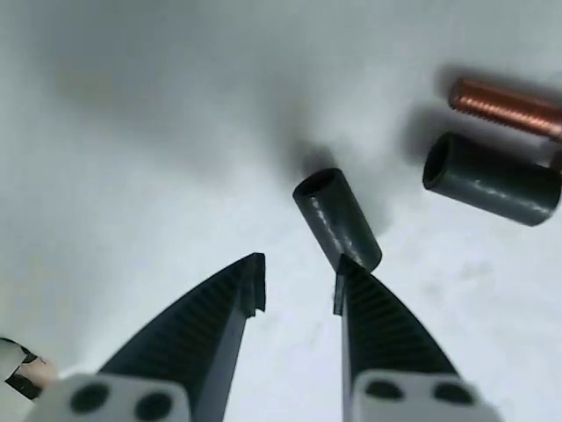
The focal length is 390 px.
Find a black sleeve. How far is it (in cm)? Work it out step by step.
Pixel: (338, 221)
Endpoints: (312, 174), (357, 263)
Size in the image = sqrt((357 - 312)**2 + (263 - 174)**2) = 100 px
Physical size ~ 3.3 cm
Distance = focal length * physical size / size in the image = 390 * 3.3 / 100 = 12.9 cm
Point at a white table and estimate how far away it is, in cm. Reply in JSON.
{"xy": [133, 132], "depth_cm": 13.7}
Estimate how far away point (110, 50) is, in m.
0.125
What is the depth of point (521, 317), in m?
0.154
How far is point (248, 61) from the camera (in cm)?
12.2
